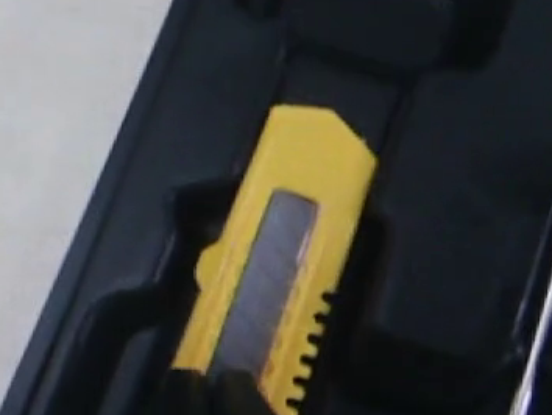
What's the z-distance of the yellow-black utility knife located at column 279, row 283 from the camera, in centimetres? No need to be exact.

13

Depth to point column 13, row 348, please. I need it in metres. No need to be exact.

0.15

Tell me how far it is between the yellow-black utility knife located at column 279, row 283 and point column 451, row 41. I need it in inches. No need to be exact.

3

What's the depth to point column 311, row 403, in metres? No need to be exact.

0.14

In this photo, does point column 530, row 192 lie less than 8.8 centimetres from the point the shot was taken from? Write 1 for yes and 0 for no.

0

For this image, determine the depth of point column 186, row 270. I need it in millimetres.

138

